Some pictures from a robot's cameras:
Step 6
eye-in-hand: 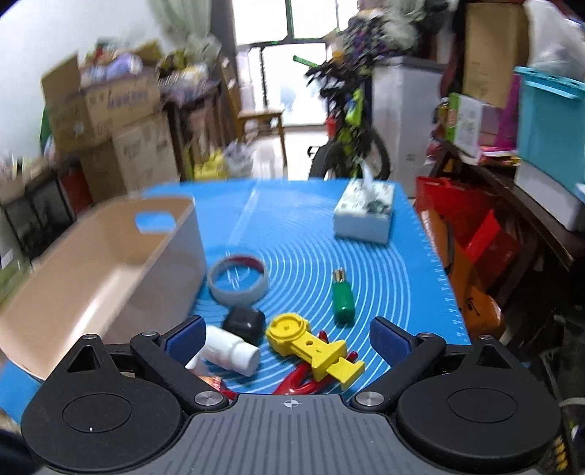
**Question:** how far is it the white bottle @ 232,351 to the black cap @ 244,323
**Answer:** 4.5 cm

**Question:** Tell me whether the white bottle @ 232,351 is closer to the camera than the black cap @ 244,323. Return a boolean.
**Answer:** true

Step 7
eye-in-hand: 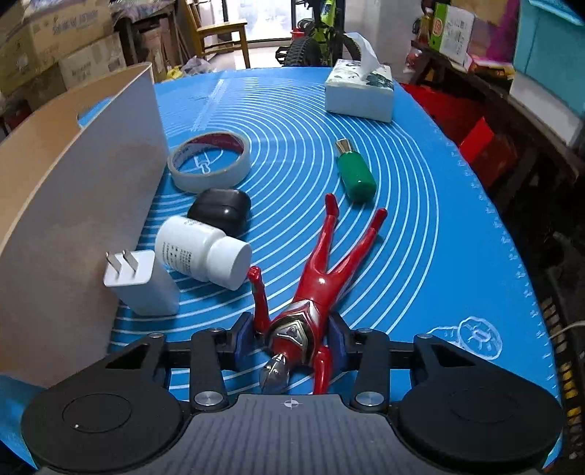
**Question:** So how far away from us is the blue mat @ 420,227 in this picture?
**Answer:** 21.3 cm

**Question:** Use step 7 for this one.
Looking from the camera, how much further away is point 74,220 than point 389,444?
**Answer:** 7.7 cm

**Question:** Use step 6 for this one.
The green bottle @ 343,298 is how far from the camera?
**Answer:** 30.8 cm

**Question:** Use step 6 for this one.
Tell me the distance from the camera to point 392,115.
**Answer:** 132.7 cm

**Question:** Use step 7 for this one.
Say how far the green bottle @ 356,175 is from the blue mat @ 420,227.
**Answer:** 6.9 cm

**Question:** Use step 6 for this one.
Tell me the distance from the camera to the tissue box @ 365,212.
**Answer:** 40.0 cm

